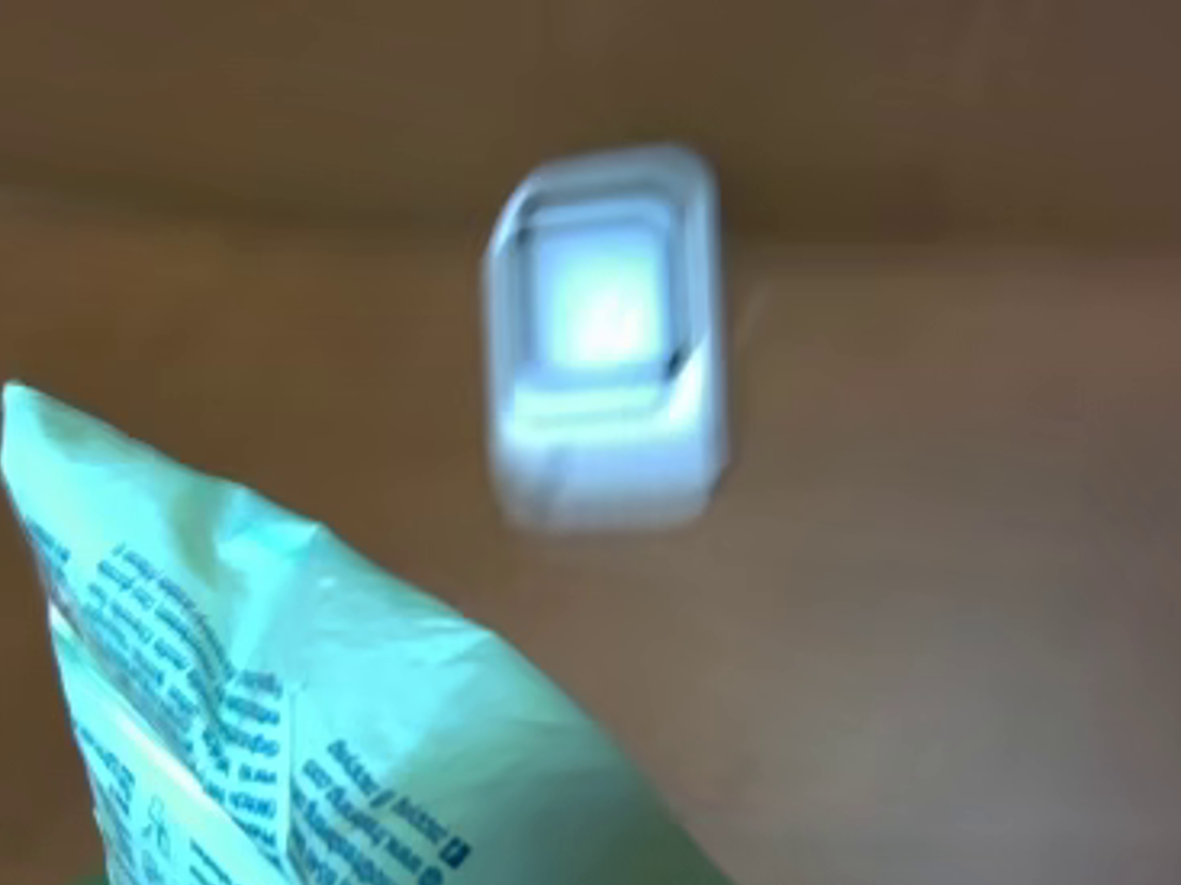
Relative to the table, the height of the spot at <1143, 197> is 4 cm.
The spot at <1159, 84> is 10 cm above the table.
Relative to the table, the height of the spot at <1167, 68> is 10 cm.
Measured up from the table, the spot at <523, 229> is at 9 cm.
